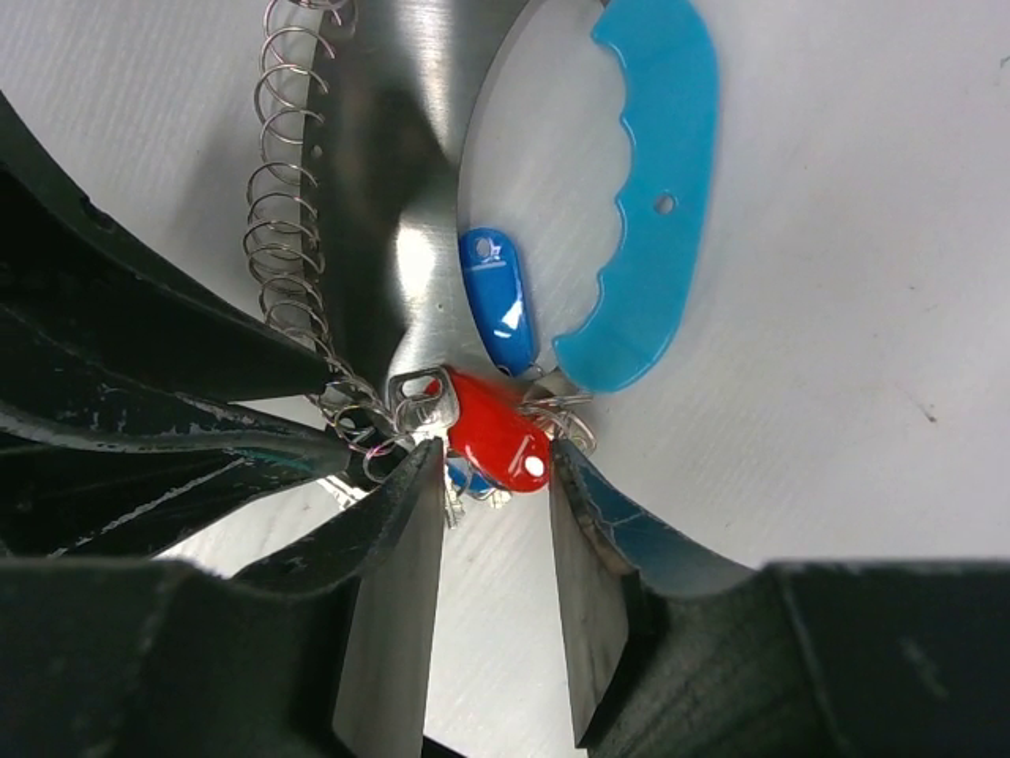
width (the blue key at (497, 300)): 2 centimetres.
camera range to the red key at (502, 439): 20 centimetres.
the blue key at (497, 300) real-world length: 5 centimetres.
